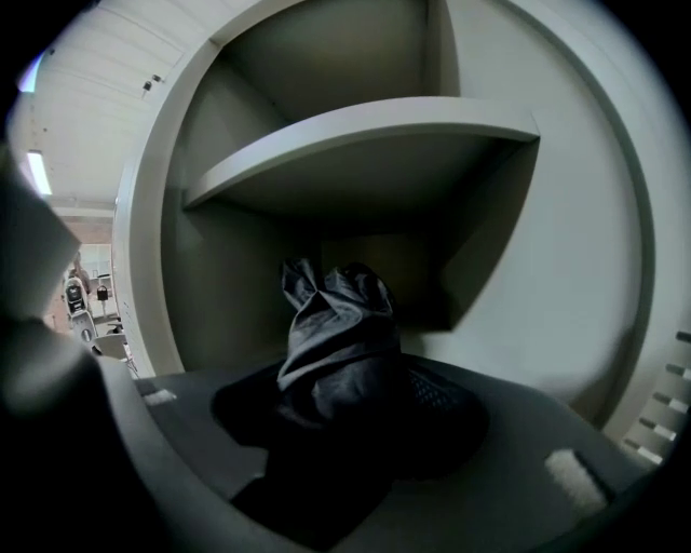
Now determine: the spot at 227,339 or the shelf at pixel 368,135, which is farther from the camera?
the spot at 227,339
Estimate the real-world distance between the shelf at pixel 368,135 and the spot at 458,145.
~7.1cm
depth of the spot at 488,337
~12.8cm
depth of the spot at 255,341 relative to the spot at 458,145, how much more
~12.9cm
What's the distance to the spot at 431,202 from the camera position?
~21.8cm
